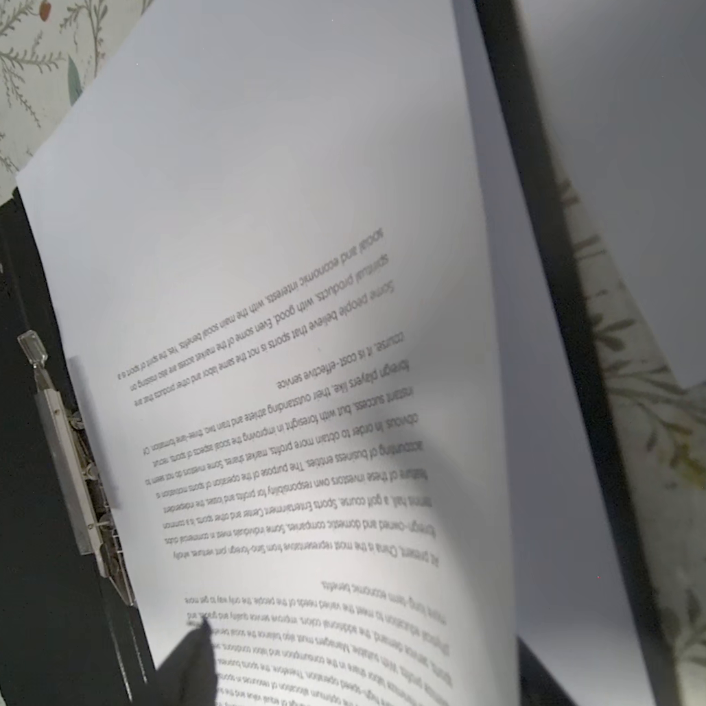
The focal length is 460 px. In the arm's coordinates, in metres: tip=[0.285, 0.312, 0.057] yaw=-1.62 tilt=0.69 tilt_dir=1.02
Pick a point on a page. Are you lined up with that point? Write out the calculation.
Page: at (250, 186)
Where the gripper would land if lowered vertically: (434, 568)
Gap right in the image ≈ -0.063 m
Gap up in the image ≈ 0.101 m
Image right, in the arm's axes = (cos(yaw), sin(yaw)) = (cos(-1.62), sin(-1.62)) = (-0.049, -0.999)
Image up, in the arm's axes = (-sin(yaw), cos(yaw)) = (0.999, -0.049)
Move = gap right × image right + gap up × image up = -0.063 × (-0.049, -0.999) + 0.101 × (0.999, -0.049) = (0.104, 0.058) m
New position = tip + move = (0.285, 0.312) + (0.104, 0.058) = (0.389, 0.370) m
Length of the move = √(0.104² + 0.058²) = 0.119 m
Lined up (within 0.02 m)? 0.119 ≥ 0.02, so no
